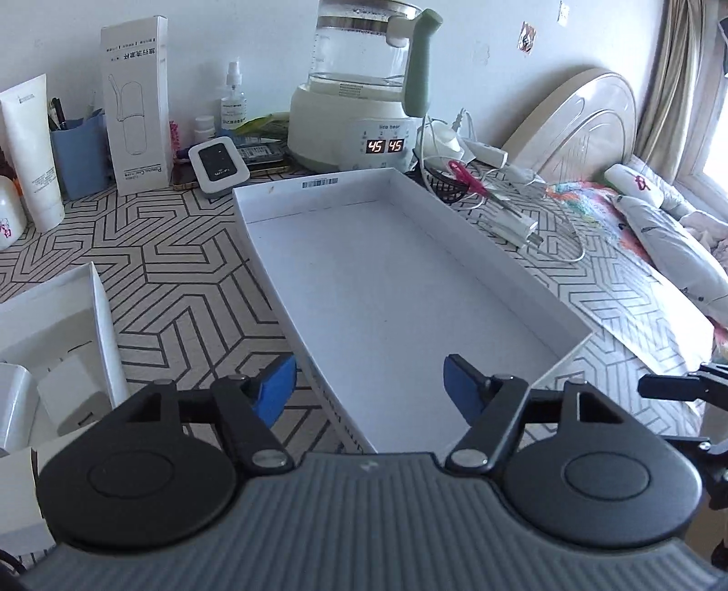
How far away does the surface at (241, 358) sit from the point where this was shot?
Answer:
20 centimetres.
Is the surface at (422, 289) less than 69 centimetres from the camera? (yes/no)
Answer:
Yes.
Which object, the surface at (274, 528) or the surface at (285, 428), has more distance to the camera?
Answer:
The surface at (285, 428).
